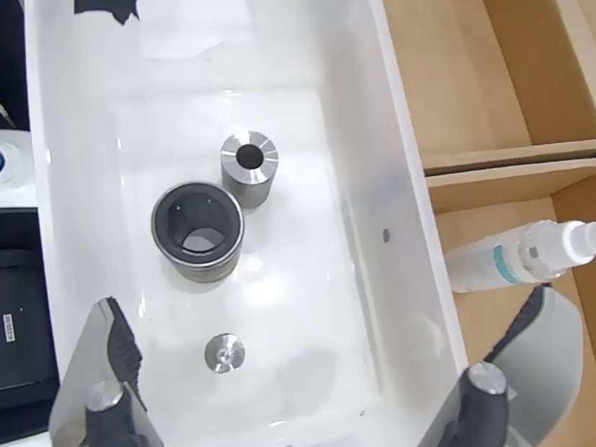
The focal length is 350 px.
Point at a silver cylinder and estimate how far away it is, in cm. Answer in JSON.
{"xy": [248, 172], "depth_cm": 22.6}
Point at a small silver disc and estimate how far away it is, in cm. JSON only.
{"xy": [225, 353], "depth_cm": 25.7}
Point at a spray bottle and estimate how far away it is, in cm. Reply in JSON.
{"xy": [531, 257], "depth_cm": 20.8}
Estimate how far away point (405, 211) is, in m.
0.211
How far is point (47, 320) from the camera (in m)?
0.522
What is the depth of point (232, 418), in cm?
25.2
